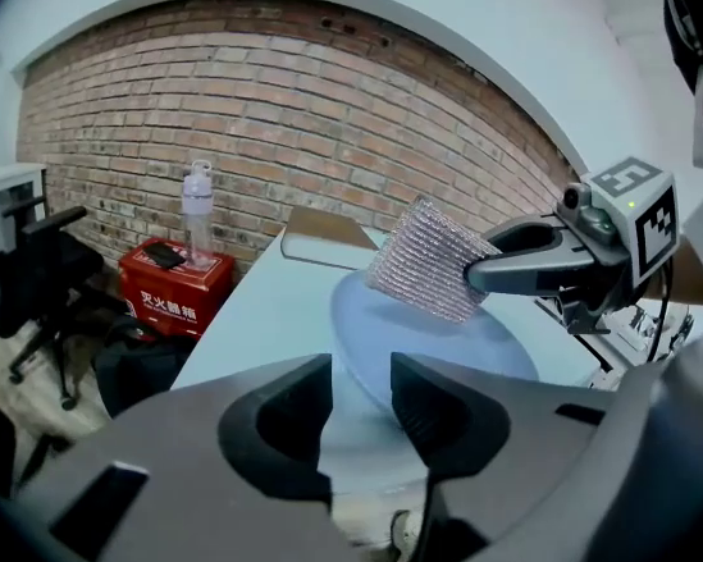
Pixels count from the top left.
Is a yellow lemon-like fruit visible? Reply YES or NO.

NO

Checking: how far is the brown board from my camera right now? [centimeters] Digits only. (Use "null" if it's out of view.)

32.1

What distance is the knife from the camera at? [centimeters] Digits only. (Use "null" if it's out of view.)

null

